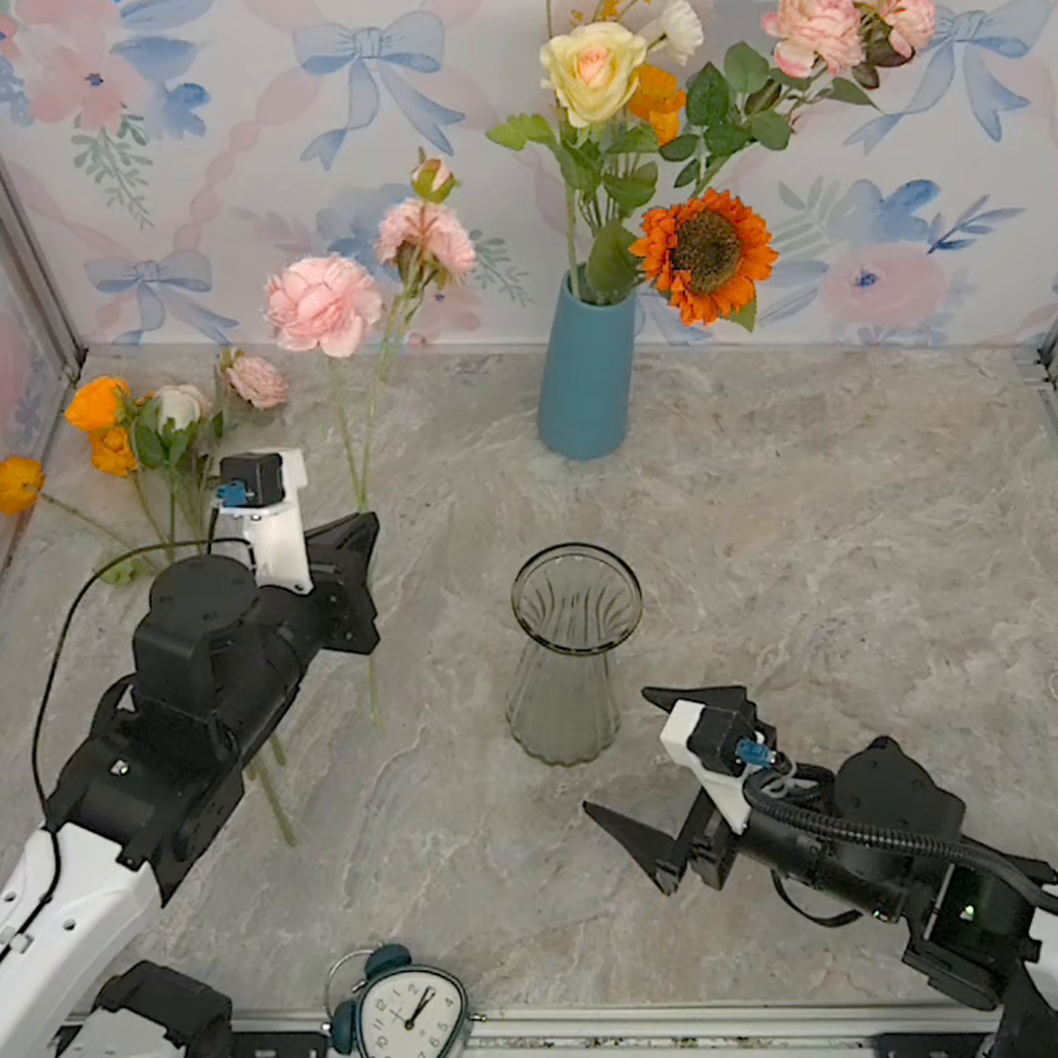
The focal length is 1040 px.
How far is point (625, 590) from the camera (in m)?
0.79
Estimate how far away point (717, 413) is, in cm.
118.2
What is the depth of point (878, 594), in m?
1.03
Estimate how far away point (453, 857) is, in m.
0.87
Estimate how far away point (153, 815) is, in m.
0.53
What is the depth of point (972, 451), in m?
1.15
